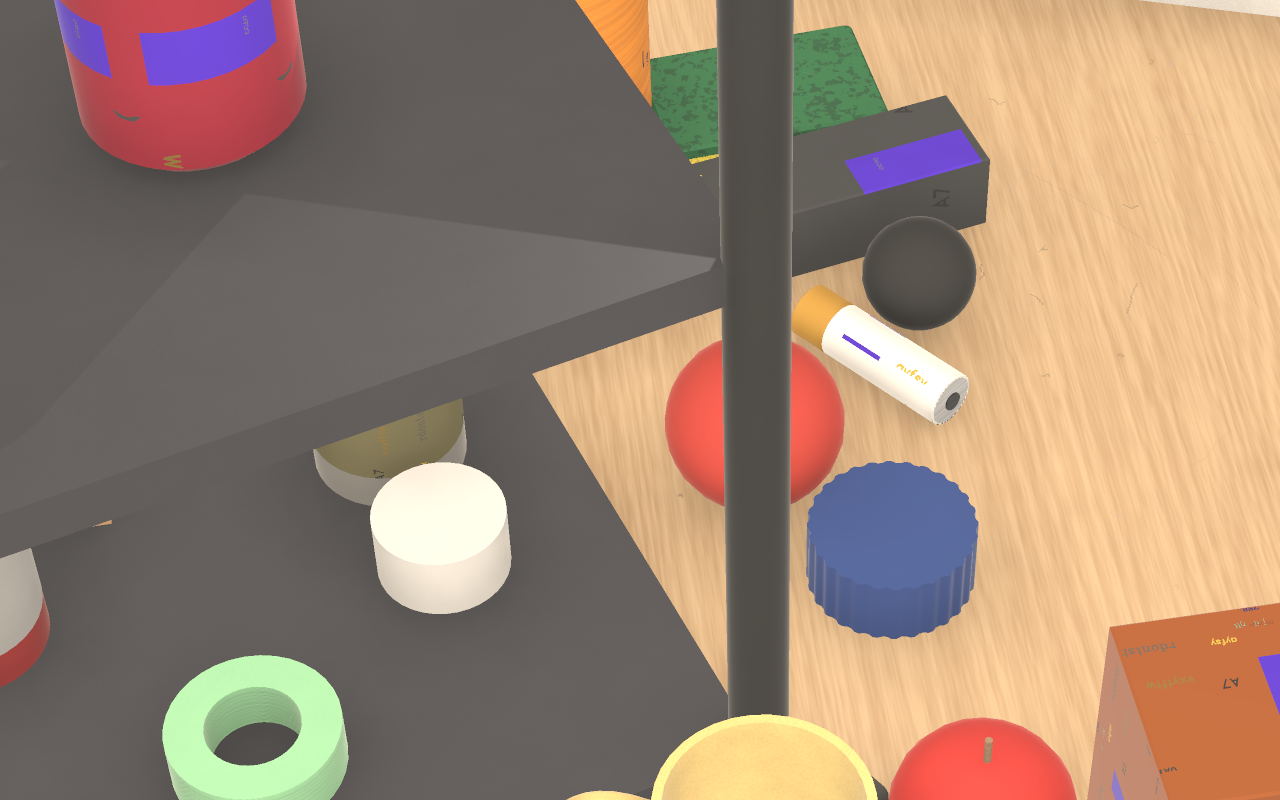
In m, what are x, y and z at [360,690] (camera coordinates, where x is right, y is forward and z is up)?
(-0.094, 1.005, -0.097)

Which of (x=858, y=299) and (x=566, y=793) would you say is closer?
(x=566, y=793)

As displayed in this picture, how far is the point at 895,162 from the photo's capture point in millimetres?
1149

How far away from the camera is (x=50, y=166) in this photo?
0.86 meters

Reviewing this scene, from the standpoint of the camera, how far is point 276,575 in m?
1.04

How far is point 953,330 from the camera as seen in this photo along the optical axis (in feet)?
3.72

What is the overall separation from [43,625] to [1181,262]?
0.45 m

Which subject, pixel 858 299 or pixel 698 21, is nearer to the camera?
pixel 858 299

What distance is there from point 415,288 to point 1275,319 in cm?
43.6

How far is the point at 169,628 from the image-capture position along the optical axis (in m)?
1.03

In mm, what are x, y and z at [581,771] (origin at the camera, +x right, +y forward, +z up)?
(-19, 979, -121)

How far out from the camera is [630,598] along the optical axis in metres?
1.03

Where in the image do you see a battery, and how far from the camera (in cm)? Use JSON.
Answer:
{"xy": [880, 354], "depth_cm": 110.0}

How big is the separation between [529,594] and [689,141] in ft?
0.73

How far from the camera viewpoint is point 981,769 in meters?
0.93

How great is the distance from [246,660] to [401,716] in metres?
0.06

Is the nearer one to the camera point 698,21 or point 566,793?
point 566,793

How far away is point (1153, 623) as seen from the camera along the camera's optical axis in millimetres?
828

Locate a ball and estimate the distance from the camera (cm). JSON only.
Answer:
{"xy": [919, 273], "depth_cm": 110.4}
